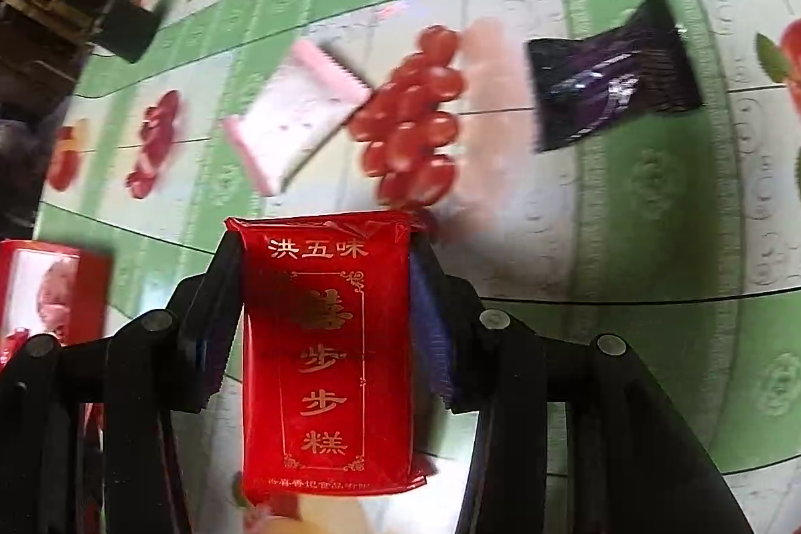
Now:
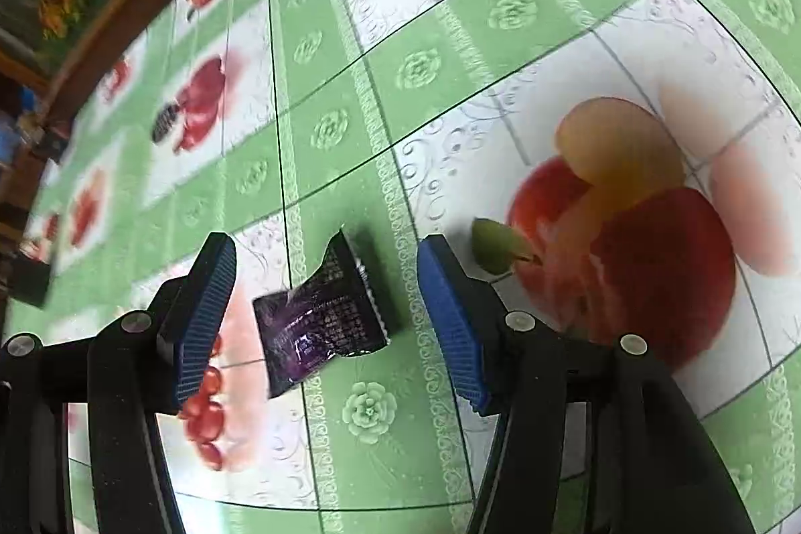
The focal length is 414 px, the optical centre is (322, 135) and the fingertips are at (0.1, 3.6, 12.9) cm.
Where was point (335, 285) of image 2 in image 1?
[653, 38]
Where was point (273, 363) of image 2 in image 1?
[553, 110]
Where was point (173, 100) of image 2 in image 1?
out of view
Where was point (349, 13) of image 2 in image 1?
out of view
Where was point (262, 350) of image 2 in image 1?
[533, 96]
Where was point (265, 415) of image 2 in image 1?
[523, 173]
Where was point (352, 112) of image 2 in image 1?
out of view
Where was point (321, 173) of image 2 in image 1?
out of view
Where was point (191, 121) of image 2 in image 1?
out of view
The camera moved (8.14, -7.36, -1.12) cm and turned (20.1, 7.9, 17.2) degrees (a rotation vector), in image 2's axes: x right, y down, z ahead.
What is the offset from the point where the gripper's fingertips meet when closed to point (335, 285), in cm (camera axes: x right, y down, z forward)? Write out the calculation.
Same point in image 1: (653, 38)
Lens distortion: too large to triangulate
Estimated depth ≈ 13.6 cm
Right of the camera ≈ 0.4 cm
Down from the camera ≈ 5.2 cm
Offset = (right, down, depth) - fingertips = (0.4, 5.2, 13.6) - (0.1, 3.6, 12.9) = (0.3, 1.6, 0.7) cm
Would closing now pinch that exact spot? maybe
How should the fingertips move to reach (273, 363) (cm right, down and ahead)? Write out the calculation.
Same point in image 1: (553, 110)
Lens distortion: too large to triangulate
Estimated depth ≈ 14.3 cm
Right of the camera ≈ -1.9 cm
Down from the camera ≈ 8.9 cm
Offset = (right, down, depth) - fingertips = (-1.9, 8.9, 14.3) - (0.1, 3.6, 12.9) = (-2.0, 5.3, 1.4) cm
Would closing now pinch that exact spot? no
